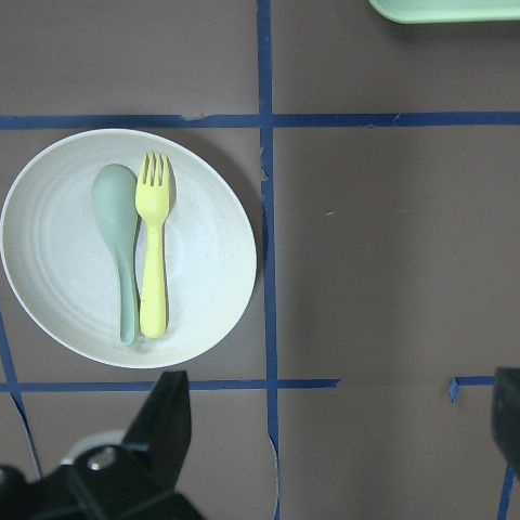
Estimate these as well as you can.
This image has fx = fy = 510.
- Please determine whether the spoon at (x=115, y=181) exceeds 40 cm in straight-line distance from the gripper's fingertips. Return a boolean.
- false
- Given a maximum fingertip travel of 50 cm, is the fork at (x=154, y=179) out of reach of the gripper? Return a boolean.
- false
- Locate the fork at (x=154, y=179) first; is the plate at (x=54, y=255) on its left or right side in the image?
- left
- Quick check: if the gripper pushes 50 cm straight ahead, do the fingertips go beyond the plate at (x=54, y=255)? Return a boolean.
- true
